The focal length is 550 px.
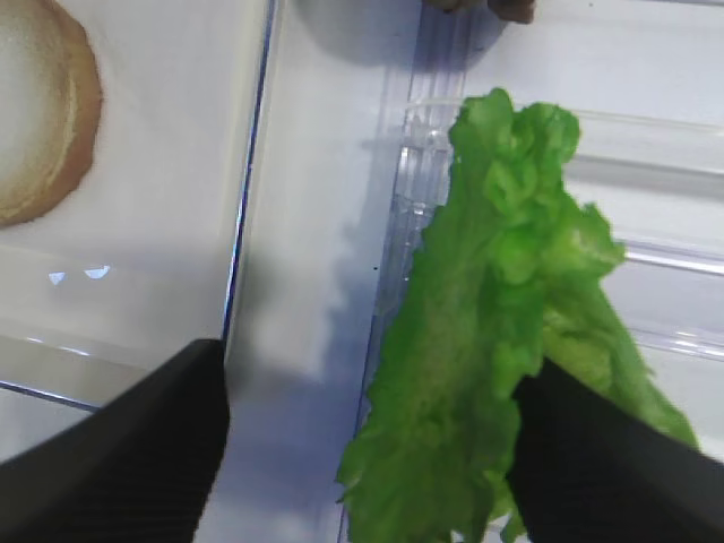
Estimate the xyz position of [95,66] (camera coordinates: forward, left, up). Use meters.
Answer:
(0.219, 0.106, 0.074)

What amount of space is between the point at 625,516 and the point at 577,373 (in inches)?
1.47

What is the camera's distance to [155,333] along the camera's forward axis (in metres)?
0.23

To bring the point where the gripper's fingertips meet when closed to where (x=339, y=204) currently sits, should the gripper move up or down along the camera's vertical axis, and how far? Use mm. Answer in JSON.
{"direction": "up", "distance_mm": 44}

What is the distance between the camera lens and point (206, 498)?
11.0 centimetres

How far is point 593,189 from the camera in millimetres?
190

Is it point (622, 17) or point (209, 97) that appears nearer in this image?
point (622, 17)

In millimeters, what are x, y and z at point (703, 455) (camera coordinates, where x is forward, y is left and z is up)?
(75, -45, -27)

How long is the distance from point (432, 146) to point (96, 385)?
0.17m

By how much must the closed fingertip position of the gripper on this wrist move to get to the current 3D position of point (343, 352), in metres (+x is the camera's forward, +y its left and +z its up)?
(0.089, 0.008, -0.012)

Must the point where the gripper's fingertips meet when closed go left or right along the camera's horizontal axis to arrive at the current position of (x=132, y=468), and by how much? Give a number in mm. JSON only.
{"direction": "left", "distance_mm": 31}

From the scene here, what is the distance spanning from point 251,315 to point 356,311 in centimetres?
4.3

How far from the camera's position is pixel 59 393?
236mm

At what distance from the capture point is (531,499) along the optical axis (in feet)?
0.33

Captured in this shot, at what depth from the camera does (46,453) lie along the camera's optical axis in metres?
0.07

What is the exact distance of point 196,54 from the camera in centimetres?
21.5

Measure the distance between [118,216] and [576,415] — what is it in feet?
0.65

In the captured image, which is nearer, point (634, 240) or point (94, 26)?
point (634, 240)

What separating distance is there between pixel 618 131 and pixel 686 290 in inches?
2.27

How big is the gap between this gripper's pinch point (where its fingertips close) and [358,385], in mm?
92

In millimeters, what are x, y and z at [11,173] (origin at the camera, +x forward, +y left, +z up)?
(215, 136, 31)

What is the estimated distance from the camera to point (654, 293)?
188mm

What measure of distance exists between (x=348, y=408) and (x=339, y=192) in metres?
0.08

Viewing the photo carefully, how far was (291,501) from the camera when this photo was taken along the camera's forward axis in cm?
21.9
